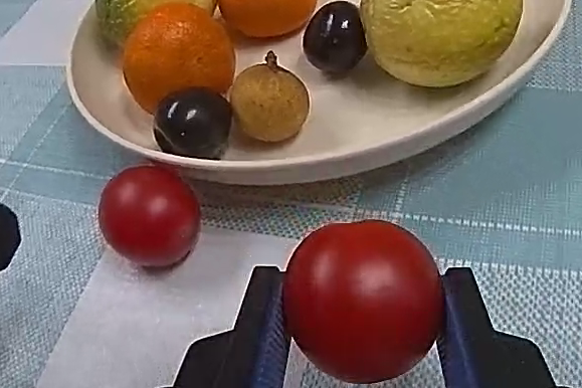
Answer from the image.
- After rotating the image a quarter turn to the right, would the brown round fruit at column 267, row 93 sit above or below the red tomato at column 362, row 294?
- above
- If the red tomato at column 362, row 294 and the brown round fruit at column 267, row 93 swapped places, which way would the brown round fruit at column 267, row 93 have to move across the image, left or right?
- right
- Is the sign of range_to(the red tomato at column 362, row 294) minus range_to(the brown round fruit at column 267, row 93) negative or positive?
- negative
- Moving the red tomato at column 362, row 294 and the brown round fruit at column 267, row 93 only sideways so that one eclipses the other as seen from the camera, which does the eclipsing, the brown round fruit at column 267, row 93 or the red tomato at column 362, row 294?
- the red tomato
